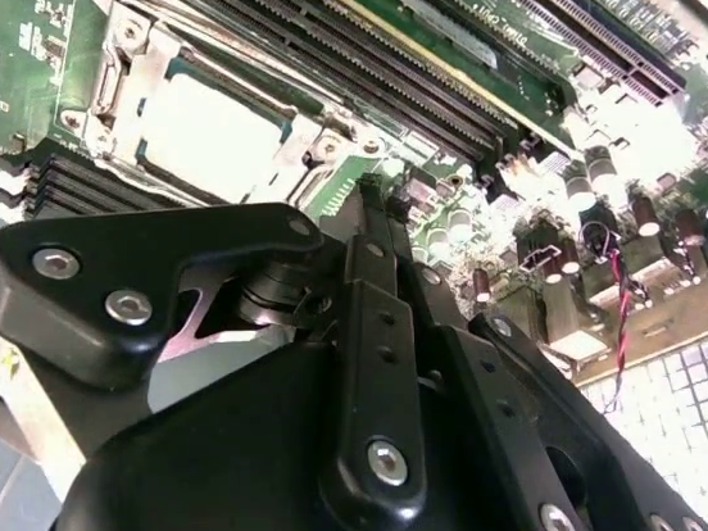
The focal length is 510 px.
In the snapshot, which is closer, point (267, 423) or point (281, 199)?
point (267, 423)

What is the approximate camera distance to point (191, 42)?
0.480 feet

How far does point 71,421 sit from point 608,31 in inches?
5.46

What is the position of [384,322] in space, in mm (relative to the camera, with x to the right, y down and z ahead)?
(5, 10, 91)

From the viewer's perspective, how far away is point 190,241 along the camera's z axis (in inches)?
3.59

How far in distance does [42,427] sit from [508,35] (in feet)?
0.455

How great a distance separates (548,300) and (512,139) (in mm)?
81

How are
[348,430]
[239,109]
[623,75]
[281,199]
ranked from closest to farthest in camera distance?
[348,430], [623,75], [239,109], [281,199]

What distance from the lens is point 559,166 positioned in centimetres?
14.8

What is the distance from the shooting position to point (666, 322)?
181 mm

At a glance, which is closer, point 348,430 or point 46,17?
point 348,430

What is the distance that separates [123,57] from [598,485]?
16.6 centimetres

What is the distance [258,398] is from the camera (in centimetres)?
7.2

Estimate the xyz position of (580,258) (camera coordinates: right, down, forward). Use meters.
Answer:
(0.086, -0.003, 0.197)

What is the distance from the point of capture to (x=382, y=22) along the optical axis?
0.350ft

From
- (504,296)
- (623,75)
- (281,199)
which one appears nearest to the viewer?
(623,75)

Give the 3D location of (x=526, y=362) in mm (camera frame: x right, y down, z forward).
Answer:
(37, 21, 111)

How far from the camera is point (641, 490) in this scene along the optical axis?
0.278 ft

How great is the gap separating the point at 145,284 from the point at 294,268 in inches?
1.43

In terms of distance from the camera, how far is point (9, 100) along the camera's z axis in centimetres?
17.6

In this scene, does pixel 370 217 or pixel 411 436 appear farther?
pixel 370 217

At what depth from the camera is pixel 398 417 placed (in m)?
0.072

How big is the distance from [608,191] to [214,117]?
0.435ft
